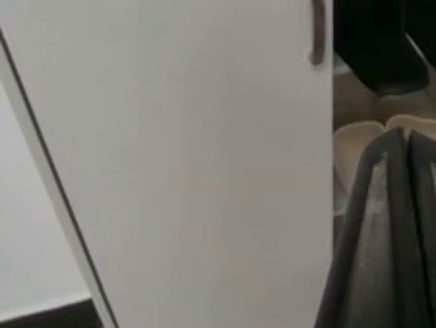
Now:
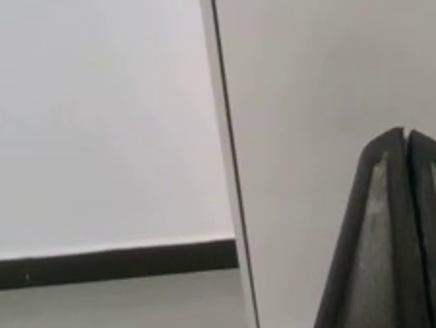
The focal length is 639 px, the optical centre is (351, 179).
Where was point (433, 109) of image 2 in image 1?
[288, 141]
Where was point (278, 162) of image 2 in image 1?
[126, 221]
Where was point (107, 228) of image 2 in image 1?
out of view
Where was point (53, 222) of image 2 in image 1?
out of view
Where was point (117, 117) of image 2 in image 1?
out of view
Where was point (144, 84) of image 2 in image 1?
out of view
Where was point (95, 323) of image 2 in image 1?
out of view
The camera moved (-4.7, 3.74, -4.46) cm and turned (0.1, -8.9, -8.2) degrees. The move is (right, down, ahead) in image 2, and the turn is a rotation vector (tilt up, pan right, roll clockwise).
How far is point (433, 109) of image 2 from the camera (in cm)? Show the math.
Same point in image 1: (288, 141)
Lens distortion: small
Corrected for the turn = (288, 141) rotated by (-0.1, 8.9, 8.2) degrees = (393, 141)
Shift in x = 393 - 433 = -40 px
Pixels from centre = 393 - 351 = 42 px
Depth = (focal length * move right - pixels from centre * move ahead) / shift = (639 * (-4.7) - 42 * (-4.46)) / (-40) = (-3003.3 - (-187.32)) / (-40) = -2815.98 / (-40) = 70.4 cm
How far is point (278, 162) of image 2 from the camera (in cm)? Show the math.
Same point in image 1: (126, 221)
Lens distortion: small
Corrected for the turn = (126, 221) rotated by (-0.1, 8.9, 8.2) degrees = (229, 196)
Shift in x = 229 - 278 = -49 px
Pixels from centre = 229 - 351 = -122 px
Depth = (focal length * move right - pixels from centre * move ahead) / shift = (639 * (-4.7) - (-122) * (-4.46)) / (-49) = (-3003.3 - 544.12) / (-49) = -3547.42 / (-49) = 72.4 cm
